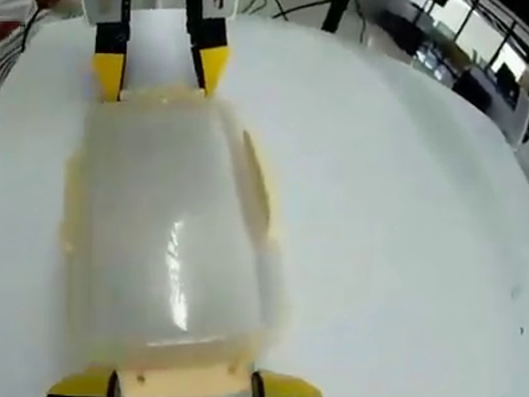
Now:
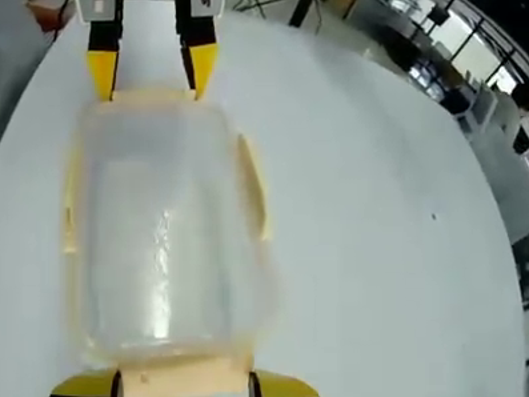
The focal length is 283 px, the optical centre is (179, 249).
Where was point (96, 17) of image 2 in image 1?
moved
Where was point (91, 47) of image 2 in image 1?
moved
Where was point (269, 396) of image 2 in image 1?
on the gripper
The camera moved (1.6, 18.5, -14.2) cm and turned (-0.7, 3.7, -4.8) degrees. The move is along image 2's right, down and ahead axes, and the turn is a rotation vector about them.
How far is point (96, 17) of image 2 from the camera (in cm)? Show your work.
Match in image 1: it moved, so can't triangulate
Depth by eye ≈ 13.4 cm
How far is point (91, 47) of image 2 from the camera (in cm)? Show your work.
Match in image 1: it moved, so can't triangulate
Depth by eye ≈ 14.9 cm
